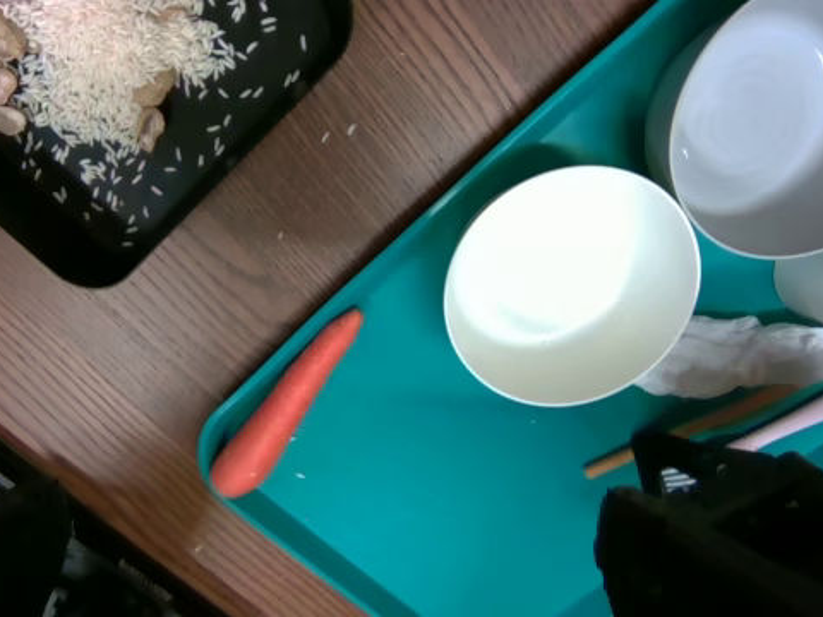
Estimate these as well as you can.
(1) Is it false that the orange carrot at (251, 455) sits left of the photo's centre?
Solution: no
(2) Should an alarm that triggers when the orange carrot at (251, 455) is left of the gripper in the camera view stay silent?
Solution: no
